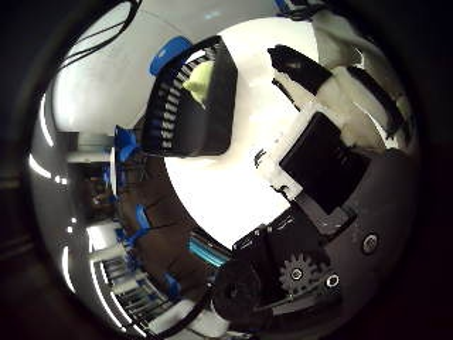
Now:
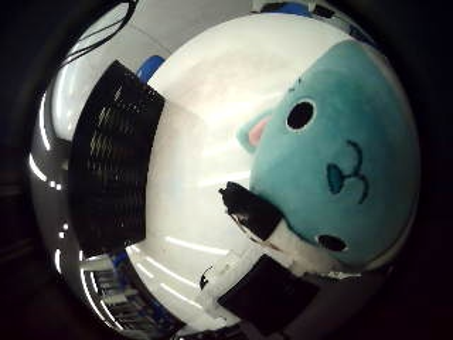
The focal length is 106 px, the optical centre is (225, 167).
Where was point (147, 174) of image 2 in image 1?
[234, 106]
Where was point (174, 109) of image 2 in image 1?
[252, 74]
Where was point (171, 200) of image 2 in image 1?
[262, 112]
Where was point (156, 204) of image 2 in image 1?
[247, 118]
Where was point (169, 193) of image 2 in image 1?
[259, 109]
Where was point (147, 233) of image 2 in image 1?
[231, 143]
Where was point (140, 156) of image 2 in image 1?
[233, 94]
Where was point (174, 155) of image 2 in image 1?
[261, 93]
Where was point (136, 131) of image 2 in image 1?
[232, 79]
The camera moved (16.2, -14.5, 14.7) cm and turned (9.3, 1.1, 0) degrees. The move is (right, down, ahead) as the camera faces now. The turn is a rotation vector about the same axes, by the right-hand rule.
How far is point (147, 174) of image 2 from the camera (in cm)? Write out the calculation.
In image 1: (234, 106)
Lens distortion: too large to triangulate
Depth by eye ≈ 16.5 cm
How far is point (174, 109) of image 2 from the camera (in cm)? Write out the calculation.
In image 1: (252, 74)
Lens distortion: too large to triangulate
Depth by eye ≈ 15.3 cm
